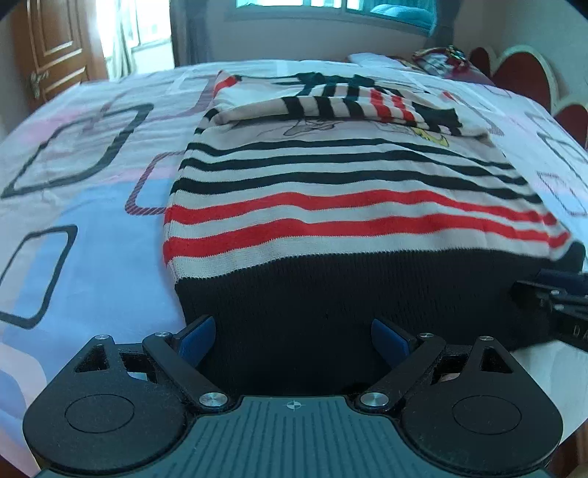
proximity winner the small knitted sweater located at (330, 191) vs the wide black hem located at (330, 294) ... The wide black hem
depth of the bed sheet located at (92, 220) ... 20.6 centimetres
the point at (473, 403) distance to camera ... 5.1 centimetres
the point at (121, 234) z distance from camera ... 19.7 centimetres
distance camera to the point at (171, 371) ... 7.2 centimetres
more remote of the point at (127, 452) and the point at (232, 384) ... The point at (232, 384)
